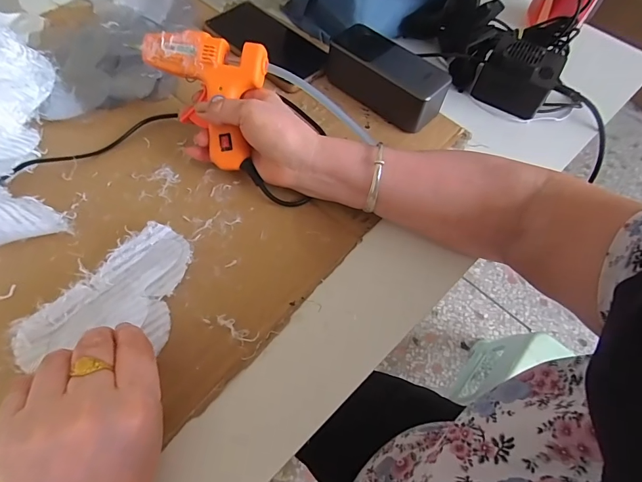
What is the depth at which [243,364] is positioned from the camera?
0.952 ft

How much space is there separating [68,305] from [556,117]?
0.53 metres

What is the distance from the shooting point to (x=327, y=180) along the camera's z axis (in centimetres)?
33.4

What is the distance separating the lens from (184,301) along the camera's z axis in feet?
1.01

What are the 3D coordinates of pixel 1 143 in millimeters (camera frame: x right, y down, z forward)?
(-301, -92, 361)

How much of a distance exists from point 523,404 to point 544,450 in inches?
1.22

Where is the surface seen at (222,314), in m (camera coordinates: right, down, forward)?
(-0.078, 0.058, 0.304)

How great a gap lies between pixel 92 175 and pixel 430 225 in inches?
12.61

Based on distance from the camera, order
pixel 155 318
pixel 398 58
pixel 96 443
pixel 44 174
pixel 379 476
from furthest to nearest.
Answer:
pixel 398 58, pixel 44 174, pixel 379 476, pixel 155 318, pixel 96 443

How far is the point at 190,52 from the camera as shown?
0.34m

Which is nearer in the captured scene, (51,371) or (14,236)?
(51,371)

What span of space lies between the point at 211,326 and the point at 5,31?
350mm

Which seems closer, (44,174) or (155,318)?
(155,318)

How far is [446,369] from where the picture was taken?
1.08m

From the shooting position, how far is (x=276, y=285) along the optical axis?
0.32 meters

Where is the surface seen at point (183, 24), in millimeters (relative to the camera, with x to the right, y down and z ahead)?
(-173, -273, 482)

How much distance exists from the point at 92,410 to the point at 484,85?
477 millimetres

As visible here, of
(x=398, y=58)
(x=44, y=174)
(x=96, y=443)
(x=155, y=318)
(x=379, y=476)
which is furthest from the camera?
(x=398, y=58)

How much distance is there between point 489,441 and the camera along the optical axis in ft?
0.78

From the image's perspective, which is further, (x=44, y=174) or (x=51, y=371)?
(x=44, y=174)

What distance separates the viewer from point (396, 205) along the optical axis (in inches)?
12.90

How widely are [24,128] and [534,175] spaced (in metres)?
0.47

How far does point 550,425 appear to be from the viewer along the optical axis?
0.22 meters
